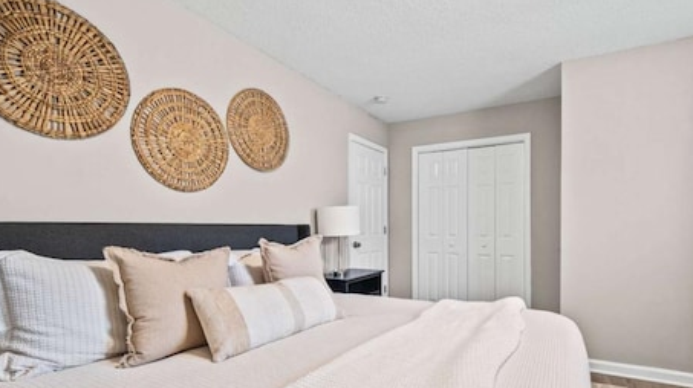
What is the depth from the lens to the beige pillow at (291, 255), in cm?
202.3
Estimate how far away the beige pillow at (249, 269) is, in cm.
200.5
